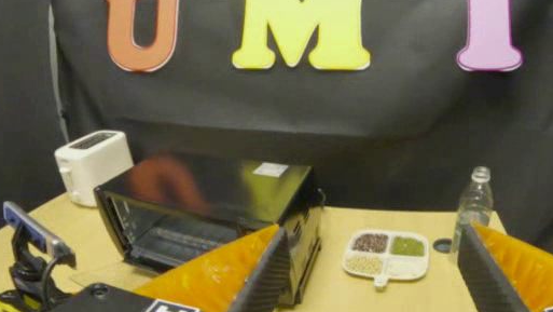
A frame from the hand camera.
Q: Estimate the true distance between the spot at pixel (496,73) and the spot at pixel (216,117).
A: 680 millimetres
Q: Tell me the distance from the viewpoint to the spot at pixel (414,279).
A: 538 millimetres
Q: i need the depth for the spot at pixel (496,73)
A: 615 millimetres
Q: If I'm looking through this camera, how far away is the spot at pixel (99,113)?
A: 994 millimetres
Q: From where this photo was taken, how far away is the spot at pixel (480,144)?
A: 681 millimetres
